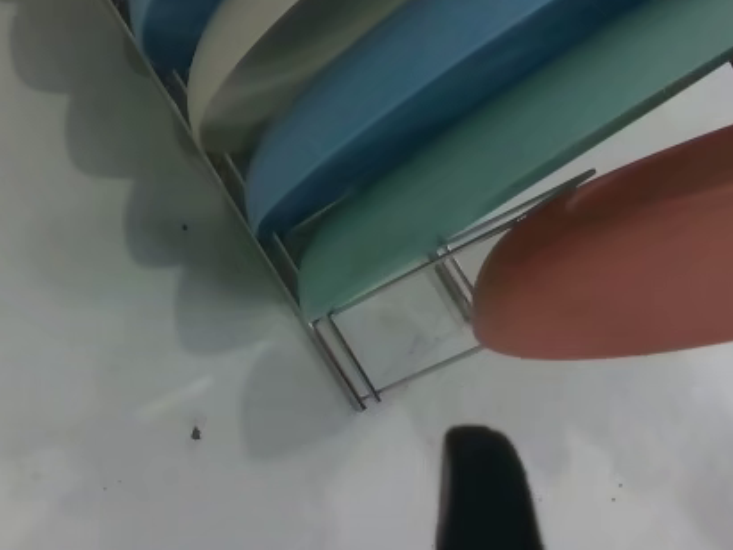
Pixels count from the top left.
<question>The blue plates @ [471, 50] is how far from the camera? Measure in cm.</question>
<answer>It's roughly 28.2 centimetres from the lens.</answer>
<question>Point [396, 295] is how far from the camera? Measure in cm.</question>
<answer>It's roughly 46.8 centimetres from the lens.</answer>
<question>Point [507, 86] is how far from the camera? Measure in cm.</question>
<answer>It's roughly 30.2 centimetres from the lens.</answer>
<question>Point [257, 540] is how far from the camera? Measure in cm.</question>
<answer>It's roughly 38.7 centimetres from the lens.</answer>
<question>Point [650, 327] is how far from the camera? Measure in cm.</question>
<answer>It's roughly 30.5 centimetres from the lens.</answer>
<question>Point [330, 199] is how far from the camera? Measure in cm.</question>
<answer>It's roughly 35.6 centimetres from the lens.</answer>
